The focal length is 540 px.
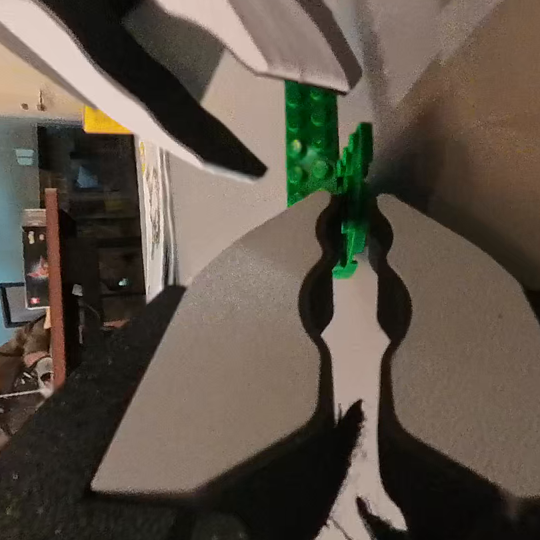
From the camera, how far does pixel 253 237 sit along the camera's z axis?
0.361 ft

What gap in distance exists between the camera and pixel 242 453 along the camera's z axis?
70 millimetres

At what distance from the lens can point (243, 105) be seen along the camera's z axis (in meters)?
0.28

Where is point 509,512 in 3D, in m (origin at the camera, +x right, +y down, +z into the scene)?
(0.028, 0.028, 0.061)

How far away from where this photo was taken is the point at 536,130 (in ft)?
0.32

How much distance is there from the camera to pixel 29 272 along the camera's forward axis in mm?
1919

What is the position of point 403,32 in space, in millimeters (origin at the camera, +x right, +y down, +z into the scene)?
(37, -64, 138)

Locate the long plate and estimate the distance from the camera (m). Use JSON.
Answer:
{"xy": [309, 146], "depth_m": 0.146}

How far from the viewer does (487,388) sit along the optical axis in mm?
74

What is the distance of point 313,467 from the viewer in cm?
7.4

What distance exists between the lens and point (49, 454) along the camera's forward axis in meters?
0.07
